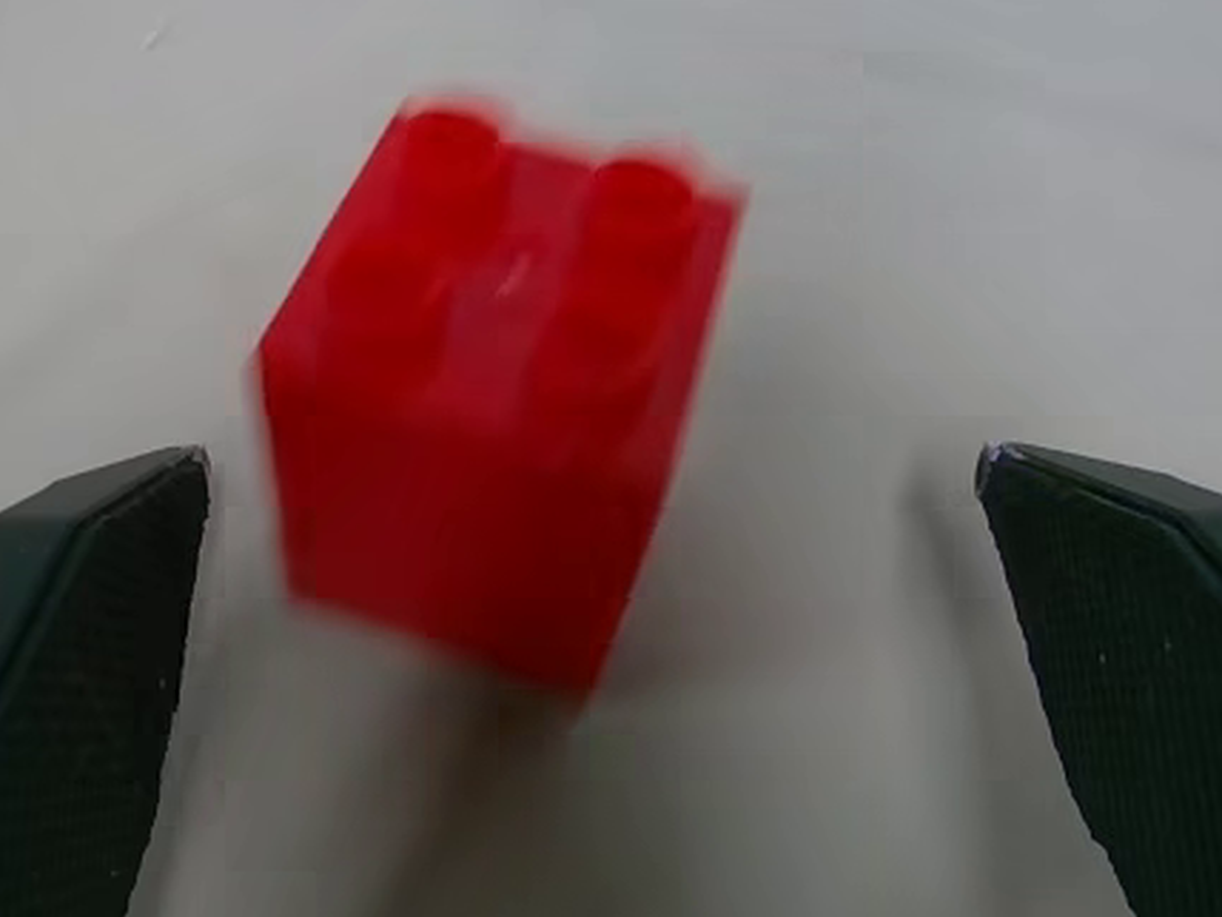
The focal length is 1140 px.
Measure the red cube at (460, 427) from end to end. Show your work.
Real size ≈ 4.6 cm
Edges: (405, 629), (539, 140)
Size in the image = √((539 - 405)² + (629 - 140)²) = 507 px
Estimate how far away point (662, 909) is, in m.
0.092
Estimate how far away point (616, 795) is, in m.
0.098
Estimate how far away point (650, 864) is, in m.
0.094
